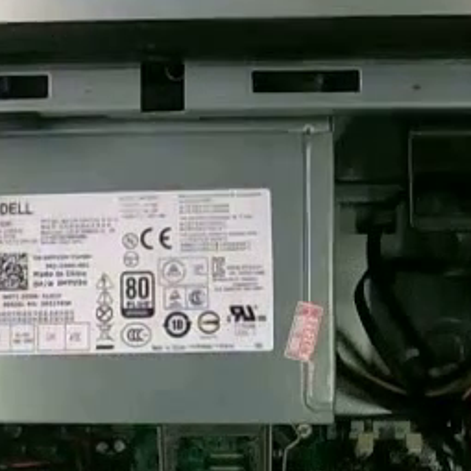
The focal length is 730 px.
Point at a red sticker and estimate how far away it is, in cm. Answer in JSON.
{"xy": [305, 329], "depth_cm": 19.1}
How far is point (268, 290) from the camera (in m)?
0.192
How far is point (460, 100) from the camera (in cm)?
18.2
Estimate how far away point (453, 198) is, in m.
0.196
